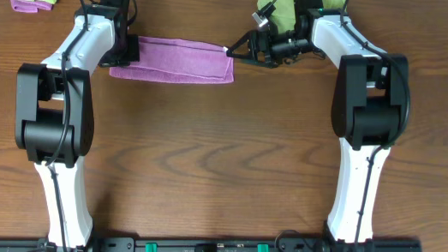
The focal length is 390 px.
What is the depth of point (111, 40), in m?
0.69
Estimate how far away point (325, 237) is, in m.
0.72
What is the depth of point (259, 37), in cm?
85.6
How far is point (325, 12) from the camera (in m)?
0.75
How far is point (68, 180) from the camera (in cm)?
58.3
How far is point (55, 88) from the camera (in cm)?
55.8
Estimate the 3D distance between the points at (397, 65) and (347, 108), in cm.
9.5
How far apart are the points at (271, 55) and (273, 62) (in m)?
0.05
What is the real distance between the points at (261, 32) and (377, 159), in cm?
37.0
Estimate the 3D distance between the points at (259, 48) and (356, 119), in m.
0.32
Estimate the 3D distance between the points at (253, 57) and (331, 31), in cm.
19.1
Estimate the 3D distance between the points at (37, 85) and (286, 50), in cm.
53.4
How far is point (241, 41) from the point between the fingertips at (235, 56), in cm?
7.2
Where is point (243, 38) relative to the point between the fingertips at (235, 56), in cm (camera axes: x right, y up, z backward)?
1.2, 3.2, 7.3
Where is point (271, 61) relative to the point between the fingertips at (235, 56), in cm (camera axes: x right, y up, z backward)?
7.8, -1.6, 4.2
